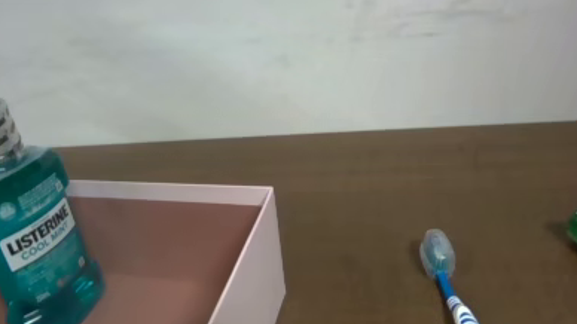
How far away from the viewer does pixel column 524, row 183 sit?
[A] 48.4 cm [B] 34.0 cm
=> [A]
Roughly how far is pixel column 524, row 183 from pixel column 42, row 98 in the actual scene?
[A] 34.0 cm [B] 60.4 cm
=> [B]
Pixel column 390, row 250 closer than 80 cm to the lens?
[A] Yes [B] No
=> [A]
